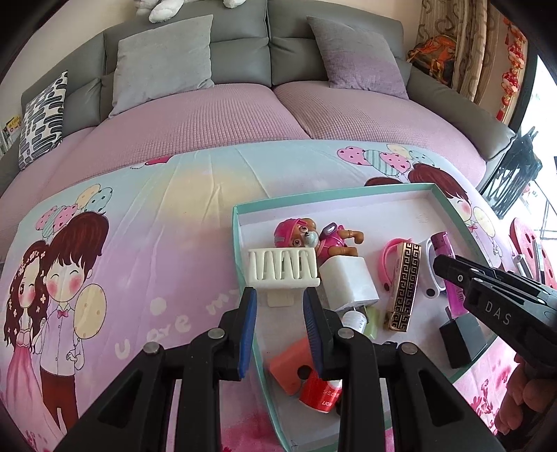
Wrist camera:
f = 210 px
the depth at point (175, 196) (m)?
0.254 m.
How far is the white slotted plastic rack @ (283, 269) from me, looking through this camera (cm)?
15.2 cm.
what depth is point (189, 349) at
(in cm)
6.4 cm.
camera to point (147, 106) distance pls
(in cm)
49.6 cm.
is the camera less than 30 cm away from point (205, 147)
Nope.
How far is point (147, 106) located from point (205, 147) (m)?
0.403 m.
